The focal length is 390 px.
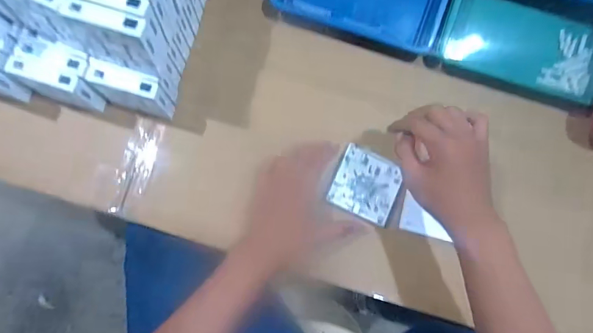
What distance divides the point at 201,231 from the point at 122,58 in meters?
0.25

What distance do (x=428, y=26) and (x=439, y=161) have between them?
24.5 centimetres

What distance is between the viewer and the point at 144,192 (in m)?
0.55

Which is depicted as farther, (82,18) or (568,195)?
(568,195)

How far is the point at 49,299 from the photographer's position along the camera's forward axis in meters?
1.21

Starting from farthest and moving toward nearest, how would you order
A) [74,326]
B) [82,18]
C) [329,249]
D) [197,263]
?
[74,326]
[197,263]
[329,249]
[82,18]

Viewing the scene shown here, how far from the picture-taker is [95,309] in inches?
49.07

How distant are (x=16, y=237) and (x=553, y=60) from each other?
57.87 inches

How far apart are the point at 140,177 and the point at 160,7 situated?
0.23 meters

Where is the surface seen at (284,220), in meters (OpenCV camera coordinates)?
(-0.015, 0.070, 0.513)

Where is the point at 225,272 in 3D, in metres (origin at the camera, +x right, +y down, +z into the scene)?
(-0.085, 0.127, 0.472)

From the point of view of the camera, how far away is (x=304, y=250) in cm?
50.5

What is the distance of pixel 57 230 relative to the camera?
124.4 centimetres

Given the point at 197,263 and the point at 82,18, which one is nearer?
the point at 82,18

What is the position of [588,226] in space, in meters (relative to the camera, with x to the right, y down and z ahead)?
(0.409, 0.084, 0.552)

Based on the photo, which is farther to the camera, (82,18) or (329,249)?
(329,249)

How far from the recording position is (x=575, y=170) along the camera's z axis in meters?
0.57

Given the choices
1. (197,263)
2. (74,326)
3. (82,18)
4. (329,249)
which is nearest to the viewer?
(82,18)

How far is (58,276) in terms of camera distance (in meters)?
1.22

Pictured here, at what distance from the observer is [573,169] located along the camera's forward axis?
1.870 ft

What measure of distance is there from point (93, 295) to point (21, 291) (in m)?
0.21

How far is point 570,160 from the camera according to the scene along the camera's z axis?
57.2cm

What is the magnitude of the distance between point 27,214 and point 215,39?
1.06 meters
